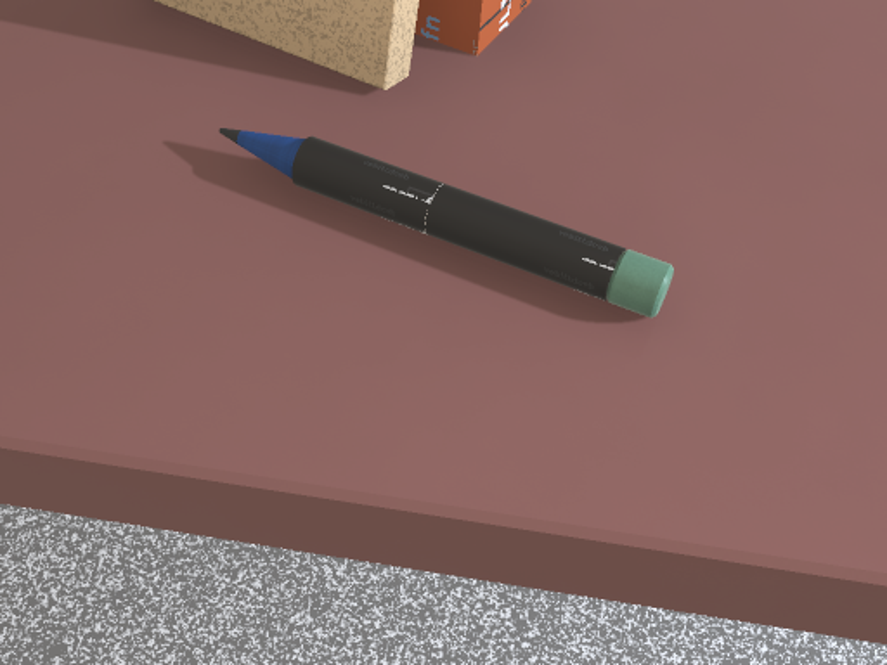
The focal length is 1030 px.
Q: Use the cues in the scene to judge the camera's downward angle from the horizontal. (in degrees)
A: 48°
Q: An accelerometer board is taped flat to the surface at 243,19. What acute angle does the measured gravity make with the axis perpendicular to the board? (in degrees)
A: 79°
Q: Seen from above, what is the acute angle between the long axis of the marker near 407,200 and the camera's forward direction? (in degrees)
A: 68°
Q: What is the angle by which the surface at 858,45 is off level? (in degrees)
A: 0°
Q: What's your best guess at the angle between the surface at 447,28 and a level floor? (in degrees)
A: 90°
